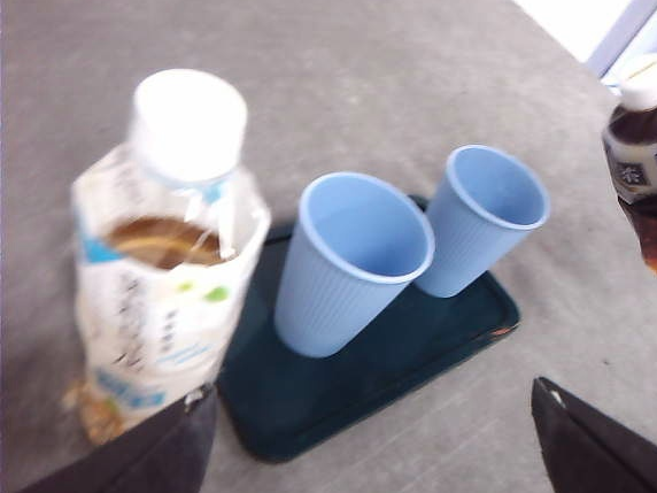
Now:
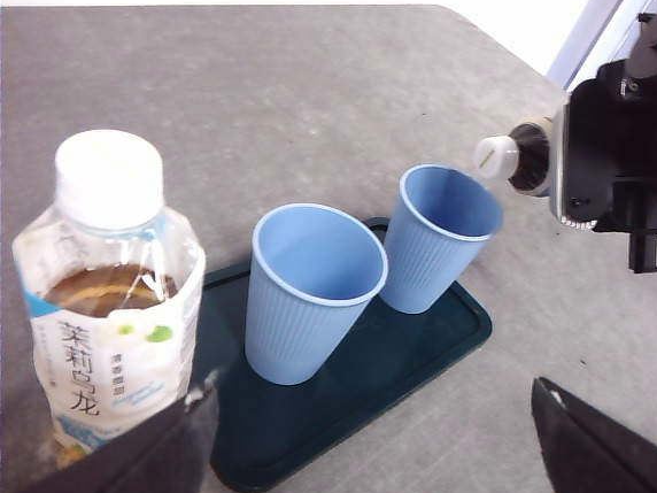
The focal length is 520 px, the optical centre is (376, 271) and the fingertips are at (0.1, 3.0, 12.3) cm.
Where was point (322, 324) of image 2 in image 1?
[361, 300]
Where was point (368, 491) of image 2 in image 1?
[387, 471]
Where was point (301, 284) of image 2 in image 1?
[347, 256]
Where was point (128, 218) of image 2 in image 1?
[201, 171]
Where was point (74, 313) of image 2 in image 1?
[136, 263]
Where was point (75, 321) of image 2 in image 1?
[136, 272]
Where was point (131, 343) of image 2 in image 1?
[188, 300]
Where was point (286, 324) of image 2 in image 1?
[324, 296]
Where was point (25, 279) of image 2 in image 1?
[85, 223]
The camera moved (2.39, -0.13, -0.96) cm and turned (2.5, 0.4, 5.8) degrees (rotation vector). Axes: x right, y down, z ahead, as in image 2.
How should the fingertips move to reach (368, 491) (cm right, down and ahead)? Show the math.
Match in image 1: (387, 471)
Lens distortion: small
Without the rotation = (387, 471) rotated by (-2.5, -0.4, -5.8) degrees = (405, 495)
Disparity in x = 405 - 368 = 37 px
Pixels from centre = 405 - 376 = 29 px
Depth = (focal length * move right - pixels from centre * move ahead) / disparity = (520 * 2.39 - 29 * (-0.96)) / 37 = (1242.8 - (-27.84)) / 37 = 1270.64 / 37 = 34.3 cm
Right of the camera = (x - centre x) * depth / focal length = (368 - 376) * 34.3 / 520 = -0.5 cm
Down from the camera = (y - centre y) * depth / focal length = (491 - 271) * 34.3 / 520 = 14.5 cm
From the fingertips = (right, down, depth) - fingertips = (-0.5, 14.5, 34.3) - (0.1, 3.0, 12.3) = (-0.6, 11.5, 22.0) cm
Between the fingers? no
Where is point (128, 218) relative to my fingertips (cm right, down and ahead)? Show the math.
Match in image 1: (201, 171)
Lens distortion: small
Without the rotation = (201, 171) rotated by (-2.5, -0.4, -5.8) degrees = (190, 212)
Disparity in x = 190 - 128 = 62 px
Pixels from centre = 190 - 376 = -186 px
Depth = (focal length * move right - pixels from centre * move ahead) / disparity = (520 * 2.39 - (-186) * (-0.96)) / 62 = (1242.8 - 178.56) / 62 = 1064.24 / 62 = 17.2 cm
Right of the camera = (x - centre x) * depth / focal length = (128 - 376) * 17.2 / 520 = -8.2 cm
Down from the camera = (y - centre y) * depth / focal length = (218 - 271) * 17.2 / 520 = -1.8 cm
From the fingertips = (right, down, depth) - fingertips = (-8.2, -1.8, 17.2) - (0.1, 3.0, 12.3) = (-8.3, -4.8, 4.9) cm
Between the fingers? no
